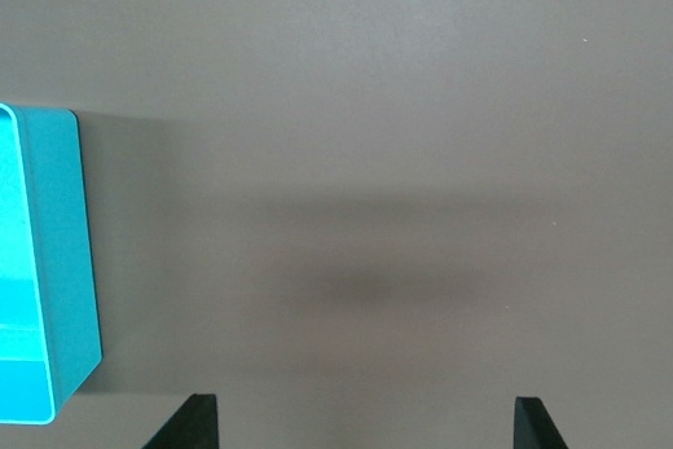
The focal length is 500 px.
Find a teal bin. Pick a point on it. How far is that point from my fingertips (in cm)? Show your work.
Where the fingertips would meet: at (368, 404), depth ≈ 16.4 cm
Teal bin: at (47, 313), depth ≈ 49.2 cm
Ahead = object depth − fingertip depth = 49.2 − 16.4 = 32.8 cm
Right of the fingertips ≈ -33.9 cm
Down from the fingertips ≈ 3.5 cm
Distance = √(ahead² + right² + down²) = √(32.8² + (-33.9)² + 3.5²) = 47.3 cm
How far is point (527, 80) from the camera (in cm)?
51.8
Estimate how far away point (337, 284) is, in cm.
57.8
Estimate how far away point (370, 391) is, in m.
0.615
